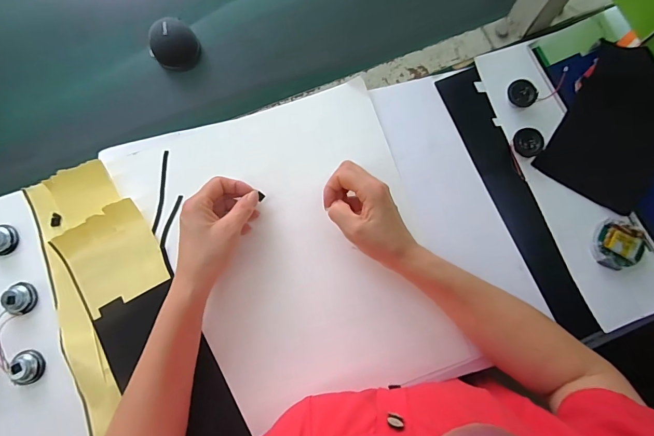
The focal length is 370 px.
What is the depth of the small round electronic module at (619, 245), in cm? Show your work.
Edge pixels: (592, 245), (647, 245)
Real size ≈ 6.3 cm
Size in the image = 647 - 592 = 55 px
Distance from the camera = focal length × real size / size in the image = 370 × 6.3 / 55 = 42.4 cm
